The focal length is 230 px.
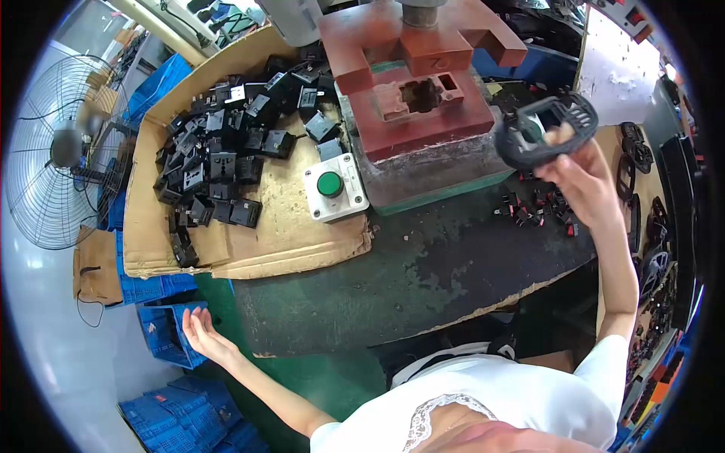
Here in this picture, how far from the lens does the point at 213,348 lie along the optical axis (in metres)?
0.294

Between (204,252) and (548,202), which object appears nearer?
(548,202)

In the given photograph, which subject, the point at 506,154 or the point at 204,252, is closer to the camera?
the point at 506,154

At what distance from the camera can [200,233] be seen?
0.355m

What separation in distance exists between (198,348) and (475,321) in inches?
20.12

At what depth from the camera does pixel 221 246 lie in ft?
1.104

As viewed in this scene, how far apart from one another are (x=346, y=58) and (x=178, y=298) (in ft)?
5.933

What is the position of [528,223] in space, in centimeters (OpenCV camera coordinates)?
(24.1, -0.3, 26.1)

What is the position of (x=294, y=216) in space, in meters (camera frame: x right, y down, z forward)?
(-0.088, -0.013, 0.322)

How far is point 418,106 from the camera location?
0.731ft

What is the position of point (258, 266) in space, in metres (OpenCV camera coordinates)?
(-0.148, 0.061, 0.325)

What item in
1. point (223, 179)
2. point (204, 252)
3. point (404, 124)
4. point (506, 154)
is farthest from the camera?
point (204, 252)

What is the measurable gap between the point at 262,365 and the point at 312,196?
1.748m

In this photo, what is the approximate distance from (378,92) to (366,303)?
0.840 feet

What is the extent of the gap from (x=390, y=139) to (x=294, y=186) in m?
0.173

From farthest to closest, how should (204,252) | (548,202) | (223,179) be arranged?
(204,252) > (223,179) > (548,202)

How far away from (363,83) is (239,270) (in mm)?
324

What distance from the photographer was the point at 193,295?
1.237 m

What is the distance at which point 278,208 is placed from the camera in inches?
12.93

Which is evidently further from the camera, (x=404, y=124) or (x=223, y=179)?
(x=223, y=179)

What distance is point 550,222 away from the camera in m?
0.256

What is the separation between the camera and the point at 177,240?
33.6cm

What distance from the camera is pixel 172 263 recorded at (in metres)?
0.346
